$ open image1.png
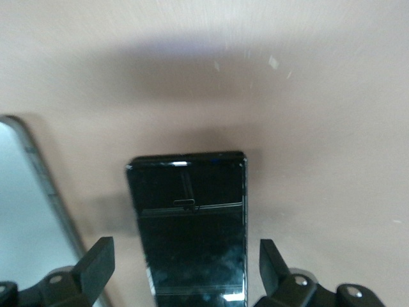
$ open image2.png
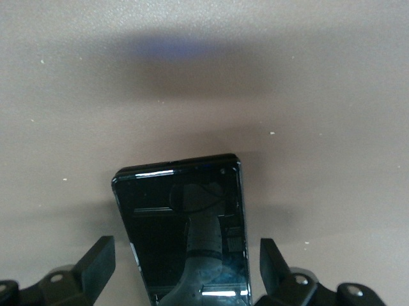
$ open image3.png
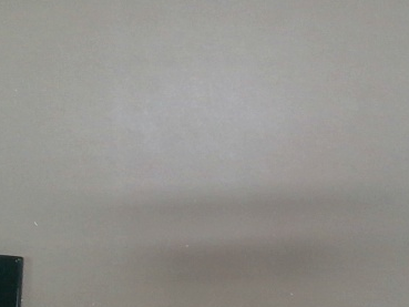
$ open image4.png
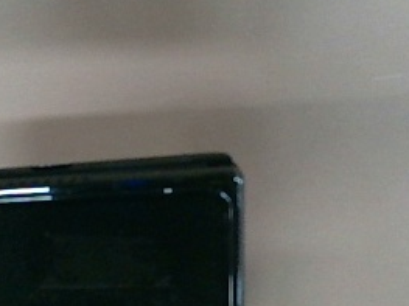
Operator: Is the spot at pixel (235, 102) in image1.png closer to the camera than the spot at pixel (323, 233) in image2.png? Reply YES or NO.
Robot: YES
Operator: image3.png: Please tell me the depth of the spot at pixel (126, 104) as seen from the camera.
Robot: ~584 mm
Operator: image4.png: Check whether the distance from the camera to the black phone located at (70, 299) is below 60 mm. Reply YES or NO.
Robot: NO
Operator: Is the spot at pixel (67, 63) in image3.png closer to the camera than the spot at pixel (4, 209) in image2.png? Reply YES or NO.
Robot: NO
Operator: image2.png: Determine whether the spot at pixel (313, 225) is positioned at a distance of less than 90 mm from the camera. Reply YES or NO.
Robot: NO
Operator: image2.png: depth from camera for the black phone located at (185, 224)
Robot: ~144 mm
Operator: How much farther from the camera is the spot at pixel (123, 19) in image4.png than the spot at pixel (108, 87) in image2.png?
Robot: 44 mm
